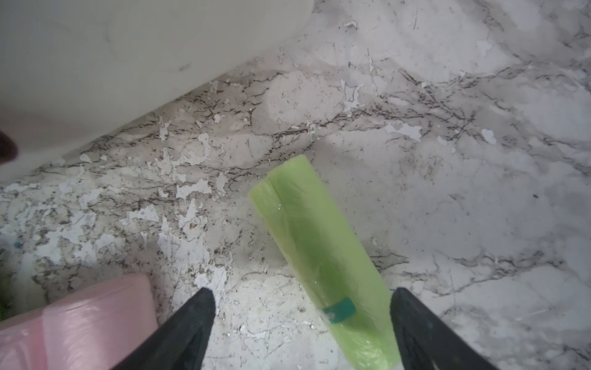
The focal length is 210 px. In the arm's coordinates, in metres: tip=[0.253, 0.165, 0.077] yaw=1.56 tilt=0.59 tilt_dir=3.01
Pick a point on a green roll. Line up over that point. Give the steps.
Green roll: at (323, 251)
Where the gripper would land: (293, 278)
Error right in the image ≈ 0.018 m
Error up in the image ≈ 0.016 m
Image right, in the arm's axes = (cos(yaw), sin(yaw)) = (cos(1.56), sin(1.56)) = (0.011, 1.000)
Image up, in the arm's axes = (-sin(yaw), cos(yaw)) = (-1.000, 0.011)
Move = error right × image right + error up × image up = 0.018 × (0.011, 1.000) + 0.016 × (-1.000, 0.011) = (-0.016, 0.018) m
Target = tip + move = (0.253, 0.165) + (-0.016, 0.018) = (0.237, 0.183) m
Length of the move = √((-0.016)² + 0.018²) = 0.024 m
Lined up before the move (within 0.02 m)? 0.024 ≥ 0.02, so no
